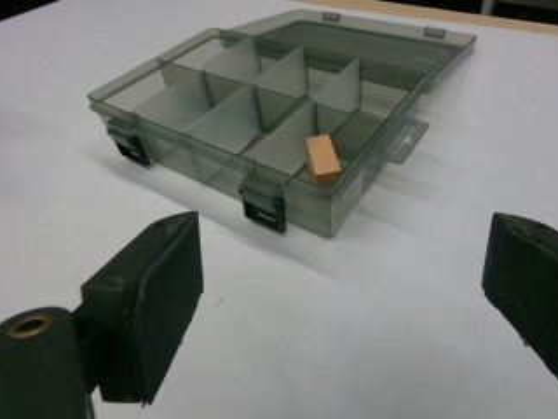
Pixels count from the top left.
Need depth of the point at (487, 138) from the camera. Roughly is fine. The camera sees the point at (487, 138) at a depth of 25 cm.
Estimate the camera's range to the point at (89, 241). Roughly is fine. In camera coordinates, the point at (89, 241) has a depth of 23 cm.
How far away does the point at (400, 124) sit from the point where this was shot? Roughly is fine. The distance between the lens and the point at (400, 124) is 22 cm.
how far away is the point at (398, 74) from the point at (128, 138)
Roughly is fine. The vector from the point at (128, 138) to the point at (398, 74) has a length of 19 cm.
need distance the point at (89, 241) to the point at (372, 217)
Roughly is fine. As the crow flies, the point at (89, 241) to the point at (372, 217) is 17 cm.
Depth reading at the point at (398, 74)? Roughly is fine. The point at (398, 74) lies at roughly 26 cm from the camera.
Judging by depth only, is the point at (372, 217) nearer to the viewer than the point at (128, 138)? Reply YES or NO. YES
How far from the camera would you say the point at (361, 281) is? Roughly is fine. Along the camera's viewing axis, the point at (361, 281) is 19 cm out.
